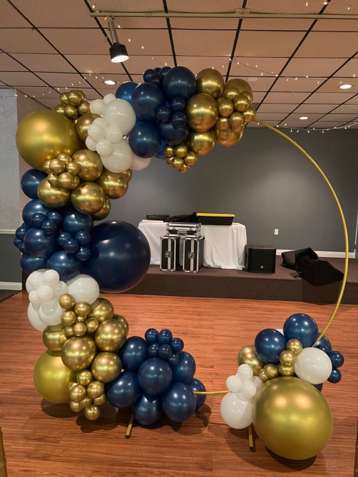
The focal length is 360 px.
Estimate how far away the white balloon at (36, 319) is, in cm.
194.4
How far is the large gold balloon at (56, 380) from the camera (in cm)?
197.3
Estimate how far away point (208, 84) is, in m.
1.852
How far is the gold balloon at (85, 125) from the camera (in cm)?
189.2
